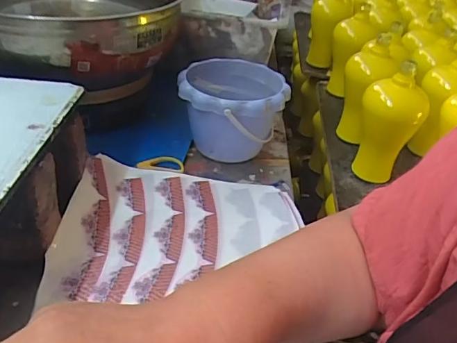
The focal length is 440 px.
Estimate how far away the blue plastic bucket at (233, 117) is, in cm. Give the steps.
Edges: (178, 95), (290, 95)
Real size ≈ 16.9 cm
Size in pixels = 290 − 178 = 112 px
Distance from the camera = focal length × real size ÷ size in pixels = 440 × 16.9 ÷ 112 = 66.4 cm
